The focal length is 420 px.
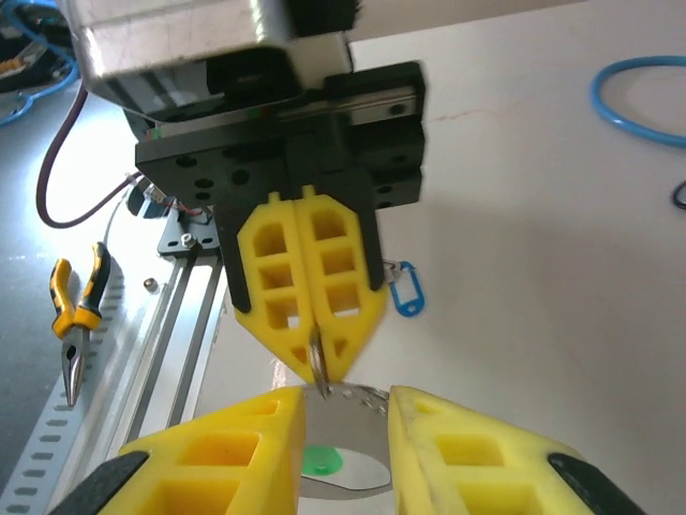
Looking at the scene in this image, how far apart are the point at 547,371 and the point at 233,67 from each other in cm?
25.5

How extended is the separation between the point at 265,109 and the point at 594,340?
9.70 inches

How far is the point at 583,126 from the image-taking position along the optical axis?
383 millimetres

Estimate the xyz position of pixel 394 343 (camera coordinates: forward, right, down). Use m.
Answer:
(0.293, 0.038, 0.060)

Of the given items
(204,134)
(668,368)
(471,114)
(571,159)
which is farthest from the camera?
(471,114)

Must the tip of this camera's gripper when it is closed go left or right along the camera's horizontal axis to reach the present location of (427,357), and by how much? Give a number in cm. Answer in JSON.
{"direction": "right", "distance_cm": 5.7}

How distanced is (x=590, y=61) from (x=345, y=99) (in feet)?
1.376

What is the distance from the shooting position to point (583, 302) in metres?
0.283

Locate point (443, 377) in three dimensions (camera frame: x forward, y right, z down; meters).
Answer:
(0.272, 0.066, 0.077)

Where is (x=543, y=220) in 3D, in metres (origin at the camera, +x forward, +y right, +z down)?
(0.330, 0.160, -0.029)

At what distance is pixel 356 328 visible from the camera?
0.134 metres

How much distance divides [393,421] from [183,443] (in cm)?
4.1

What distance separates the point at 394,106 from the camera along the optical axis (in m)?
0.146

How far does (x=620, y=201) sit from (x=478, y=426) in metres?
0.328

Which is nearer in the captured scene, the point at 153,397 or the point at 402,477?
the point at 402,477

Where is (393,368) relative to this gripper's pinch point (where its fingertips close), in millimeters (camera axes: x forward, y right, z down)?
(189, 34, 41)

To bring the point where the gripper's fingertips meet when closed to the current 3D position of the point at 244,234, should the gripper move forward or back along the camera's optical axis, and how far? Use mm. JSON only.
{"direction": "forward", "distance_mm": 41}

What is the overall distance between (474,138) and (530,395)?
0.248 metres

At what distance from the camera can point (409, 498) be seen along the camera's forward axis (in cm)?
6.8

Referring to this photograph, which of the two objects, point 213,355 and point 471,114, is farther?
point 471,114

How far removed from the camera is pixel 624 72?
0.417 meters

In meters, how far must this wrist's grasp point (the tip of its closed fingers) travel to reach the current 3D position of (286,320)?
0.054

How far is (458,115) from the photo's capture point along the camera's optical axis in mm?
430

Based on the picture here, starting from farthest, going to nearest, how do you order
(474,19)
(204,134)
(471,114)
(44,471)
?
(474,19)
(471,114)
(44,471)
(204,134)

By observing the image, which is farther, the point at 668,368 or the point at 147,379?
the point at 147,379

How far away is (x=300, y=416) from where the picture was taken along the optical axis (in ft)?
0.286

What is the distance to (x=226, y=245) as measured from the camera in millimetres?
136
